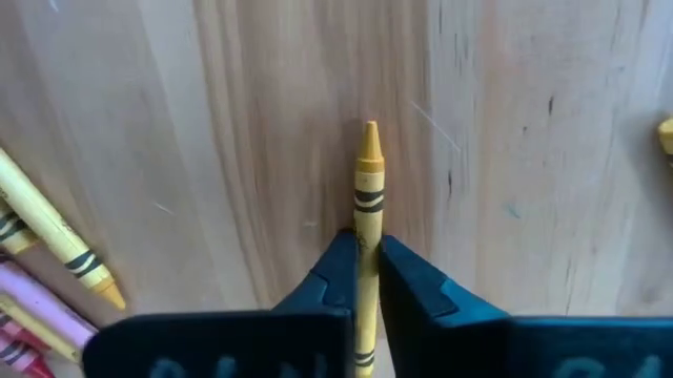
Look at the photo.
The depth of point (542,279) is 102 millimetres.
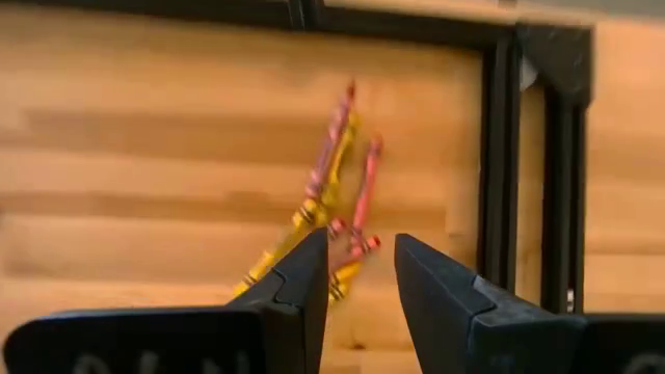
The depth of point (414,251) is 89 millimetres.
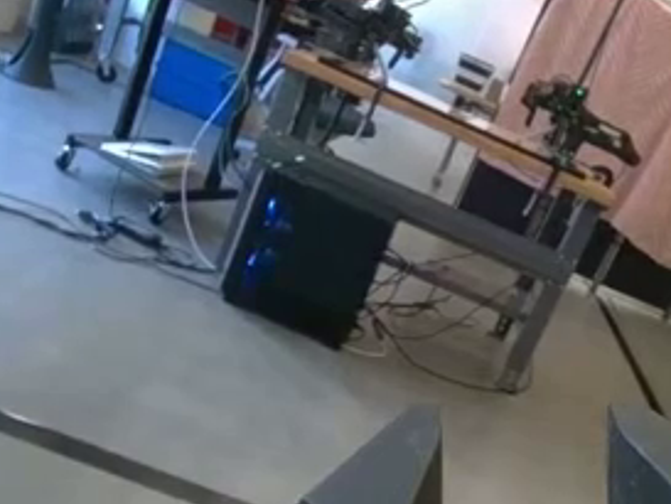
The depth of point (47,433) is 1902 millimetres.
